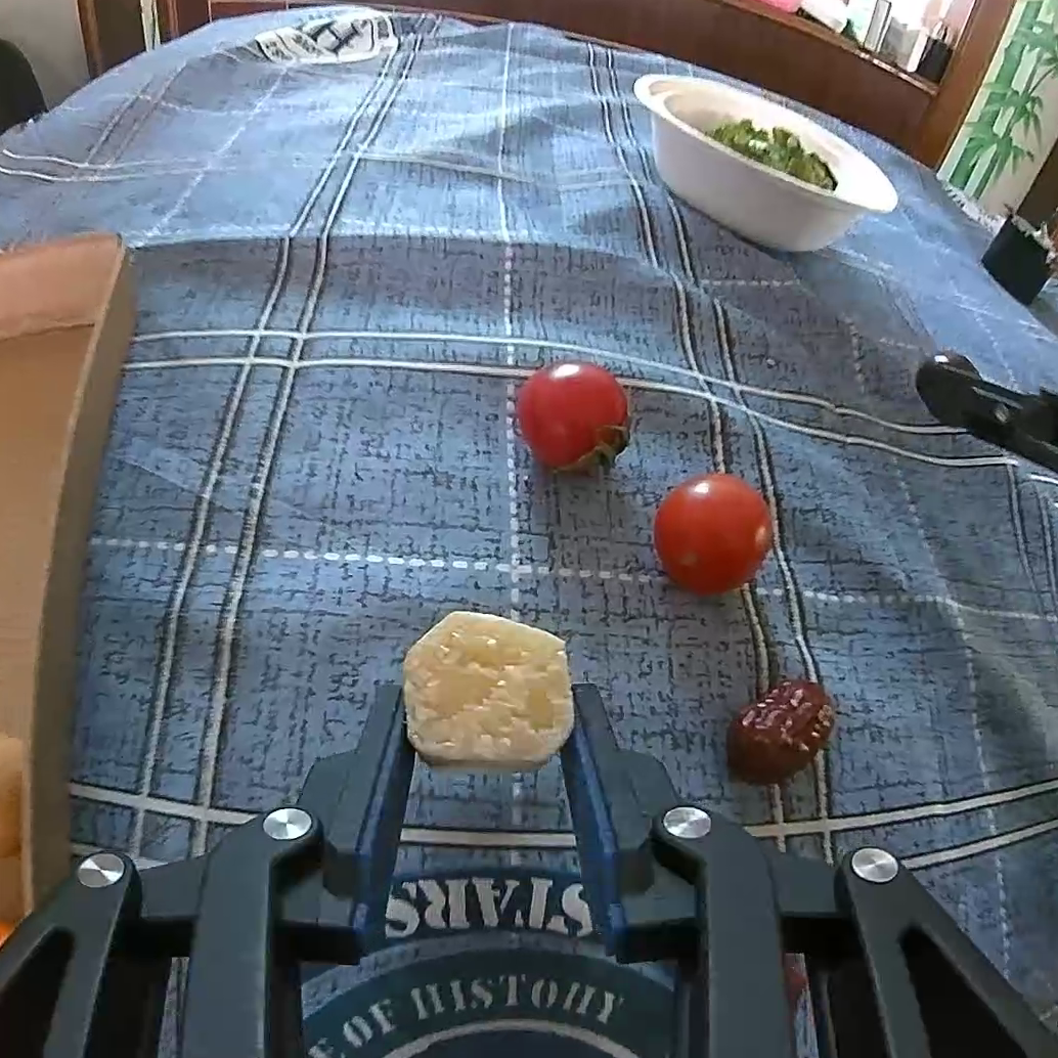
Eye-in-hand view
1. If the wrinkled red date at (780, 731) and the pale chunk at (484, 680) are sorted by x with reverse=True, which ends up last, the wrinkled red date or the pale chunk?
the pale chunk
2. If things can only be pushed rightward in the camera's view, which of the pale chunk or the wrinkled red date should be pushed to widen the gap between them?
the wrinkled red date
